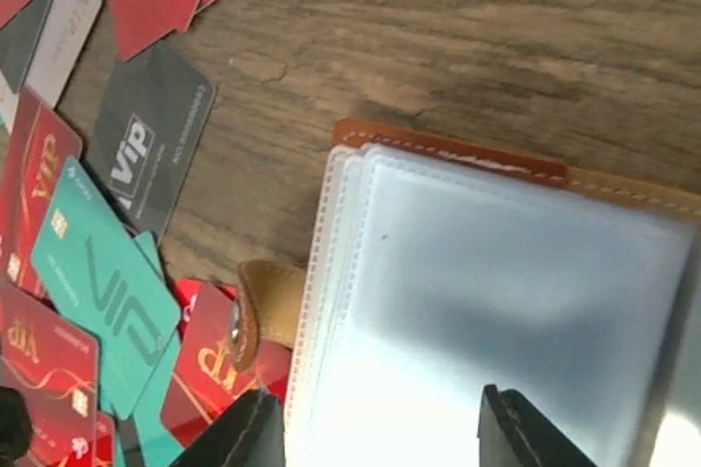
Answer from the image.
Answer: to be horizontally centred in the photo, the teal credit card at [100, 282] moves right.
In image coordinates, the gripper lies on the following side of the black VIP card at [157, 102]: right.
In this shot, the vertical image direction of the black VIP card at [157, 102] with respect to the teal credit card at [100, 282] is up.
